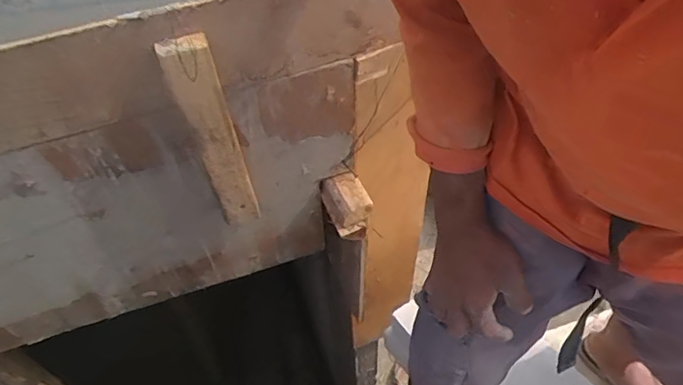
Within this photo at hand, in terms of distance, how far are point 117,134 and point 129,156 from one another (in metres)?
0.040

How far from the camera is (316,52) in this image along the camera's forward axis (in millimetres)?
678

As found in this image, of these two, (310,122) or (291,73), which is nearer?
(291,73)

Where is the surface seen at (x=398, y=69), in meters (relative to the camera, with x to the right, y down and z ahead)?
(0.084, -0.182, 0.746)

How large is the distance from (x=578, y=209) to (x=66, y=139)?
59.5cm

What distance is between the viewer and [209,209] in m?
0.819

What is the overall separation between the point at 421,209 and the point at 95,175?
629mm

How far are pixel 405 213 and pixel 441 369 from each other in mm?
421

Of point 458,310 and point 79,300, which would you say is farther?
point 79,300

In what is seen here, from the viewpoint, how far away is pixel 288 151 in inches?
30.78

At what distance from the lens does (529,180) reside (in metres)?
0.449

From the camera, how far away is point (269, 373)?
2.272 m

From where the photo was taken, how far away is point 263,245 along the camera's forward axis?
0.914 m

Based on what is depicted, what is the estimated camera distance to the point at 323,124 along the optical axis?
2.511 feet

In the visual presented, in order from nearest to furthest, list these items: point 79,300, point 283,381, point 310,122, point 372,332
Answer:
point 310,122
point 79,300
point 372,332
point 283,381

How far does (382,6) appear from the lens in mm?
685

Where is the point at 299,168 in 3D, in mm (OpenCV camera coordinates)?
(-68, -38, 815)

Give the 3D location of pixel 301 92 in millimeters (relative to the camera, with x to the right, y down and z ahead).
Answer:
(-56, -140, 707)

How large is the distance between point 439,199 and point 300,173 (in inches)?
15.01

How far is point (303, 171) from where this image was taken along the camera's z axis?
0.824 m

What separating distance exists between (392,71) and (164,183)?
0.374 meters

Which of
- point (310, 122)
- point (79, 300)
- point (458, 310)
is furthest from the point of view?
point (79, 300)
